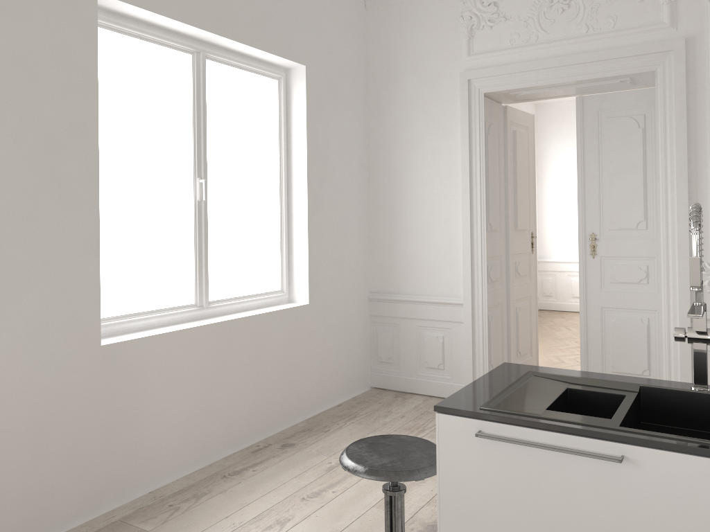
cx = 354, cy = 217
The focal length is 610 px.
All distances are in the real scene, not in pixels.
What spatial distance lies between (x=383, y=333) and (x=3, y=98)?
3439 millimetres

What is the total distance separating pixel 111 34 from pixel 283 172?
1.57 metres

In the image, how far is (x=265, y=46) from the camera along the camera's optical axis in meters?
4.17

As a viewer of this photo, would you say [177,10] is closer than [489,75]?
Yes

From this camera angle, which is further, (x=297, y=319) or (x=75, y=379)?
(x=297, y=319)

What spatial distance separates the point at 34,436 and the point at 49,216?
994 millimetres

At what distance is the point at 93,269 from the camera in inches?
119

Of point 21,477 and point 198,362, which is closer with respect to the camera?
point 21,477

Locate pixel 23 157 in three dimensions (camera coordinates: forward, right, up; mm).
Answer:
(2745, -1483, 266)

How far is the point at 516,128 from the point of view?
5.43m

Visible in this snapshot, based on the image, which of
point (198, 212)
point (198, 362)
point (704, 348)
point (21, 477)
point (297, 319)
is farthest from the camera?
point (297, 319)

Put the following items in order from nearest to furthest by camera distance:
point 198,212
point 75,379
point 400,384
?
1. point 75,379
2. point 198,212
3. point 400,384

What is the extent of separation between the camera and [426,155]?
5.02 m

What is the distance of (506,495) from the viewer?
1.66 metres

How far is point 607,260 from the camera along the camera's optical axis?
4817 millimetres

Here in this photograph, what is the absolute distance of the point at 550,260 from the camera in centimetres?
957

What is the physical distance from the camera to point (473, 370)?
4.77 metres

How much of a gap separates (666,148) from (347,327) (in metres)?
2.68

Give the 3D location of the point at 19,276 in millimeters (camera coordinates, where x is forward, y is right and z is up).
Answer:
(2720, -1488, -262)

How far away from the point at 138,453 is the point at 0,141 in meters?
1.72

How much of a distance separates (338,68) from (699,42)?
2558mm

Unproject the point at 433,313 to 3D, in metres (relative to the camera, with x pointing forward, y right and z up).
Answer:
(4.95, 0.63, -0.78)

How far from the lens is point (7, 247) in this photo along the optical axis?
8.79 ft
